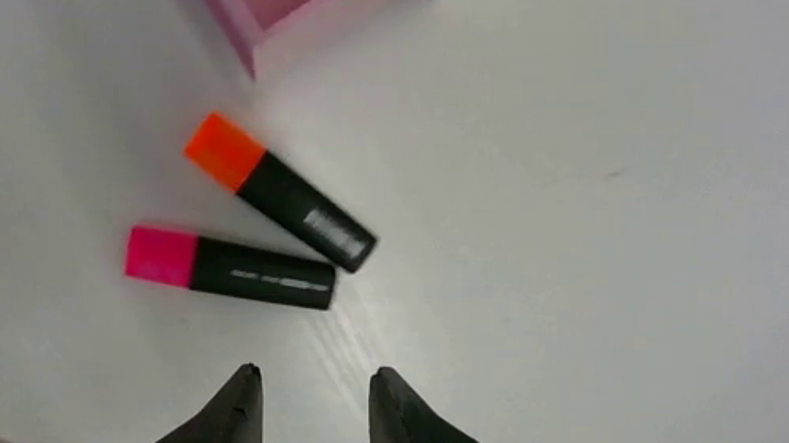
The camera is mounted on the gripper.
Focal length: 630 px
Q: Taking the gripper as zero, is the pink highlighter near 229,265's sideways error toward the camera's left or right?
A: left
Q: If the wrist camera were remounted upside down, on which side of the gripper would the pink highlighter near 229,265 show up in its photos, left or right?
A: right
